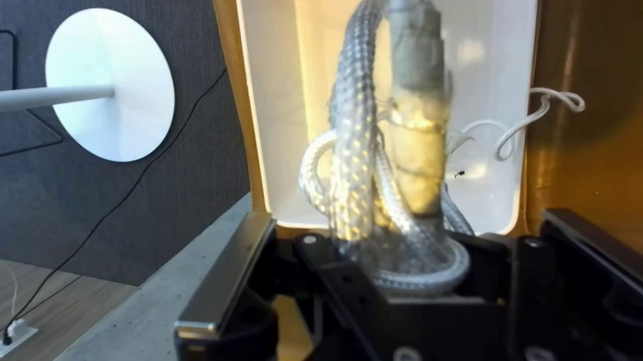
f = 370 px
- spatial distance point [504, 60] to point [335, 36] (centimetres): 22.9
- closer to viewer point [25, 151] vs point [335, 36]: point [335, 36]
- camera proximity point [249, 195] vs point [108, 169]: point [249, 195]
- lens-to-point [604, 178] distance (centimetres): 50.5
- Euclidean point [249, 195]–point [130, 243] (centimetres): 77.7
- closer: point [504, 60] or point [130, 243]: point [504, 60]
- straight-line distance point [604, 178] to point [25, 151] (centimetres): 198.9
